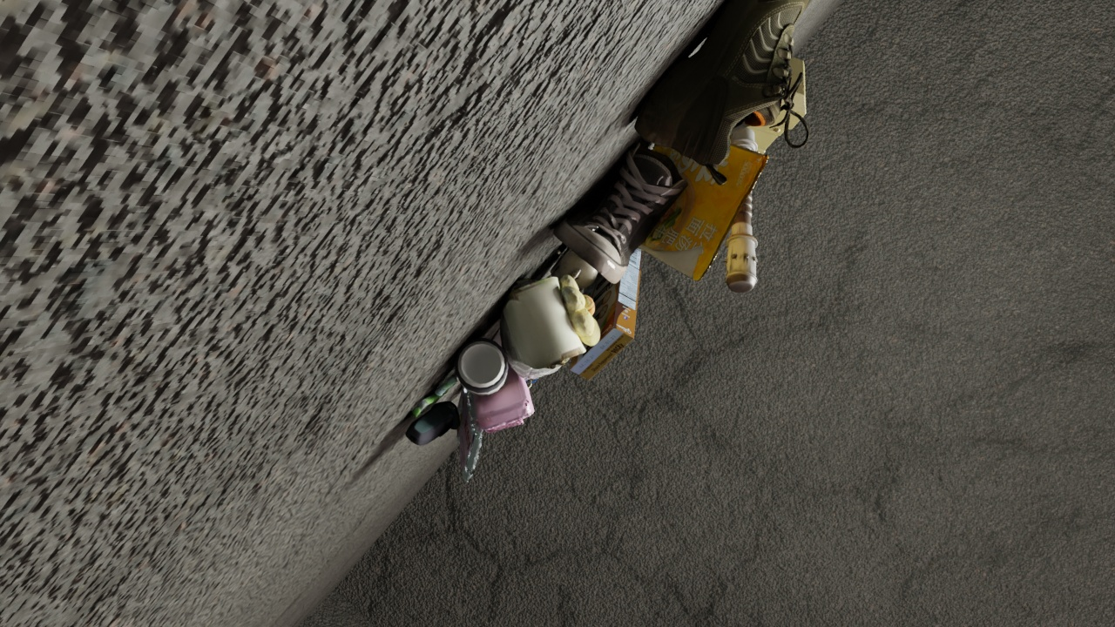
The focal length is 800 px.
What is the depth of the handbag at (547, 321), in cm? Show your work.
Edge pixels: (520, 286), (554, 372)
True size across the line of sight ≈ 11.8 cm
Size in pixels = √((554 - 520)² + (372 - 286)²) = 92 px
Depth = focal length · true size / size in pixels = 800 · 11.8 / 92 = 102.6 cm
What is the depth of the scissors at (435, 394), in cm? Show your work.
Edge pixels: (412, 416), (456, 376)
True size across the line of sight ≈ 8.0 cm
Size in pixels = √((456 - 412)² + (416 - 376)²) = 59 px
Depth = focal length · true size / size in pixels = 800 · 8.0 / 59 = 108.5 cm
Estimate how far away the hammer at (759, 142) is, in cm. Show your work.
Edge pixels: (796, 57), (729, 289)
True size across the line of sight ≈ 32.6 cm
Size in pixels = √((796 - 729)² + (289 - 57)²) = 241 px
Depth = focal length · true size / size in pixels = 800 · 32.6 / 241 = 108.2 cm
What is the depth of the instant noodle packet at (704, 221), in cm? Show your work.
Edge pixels: (735, 146), (670, 267)
True size across the line of sight ≈ 17.0 cm
Size in pixels = √((735 - 670)² + (267 - 146)²) = 137 px
Depth = focal length · true size / size in pixels = 800 · 17.0 / 137 = 99.3 cm
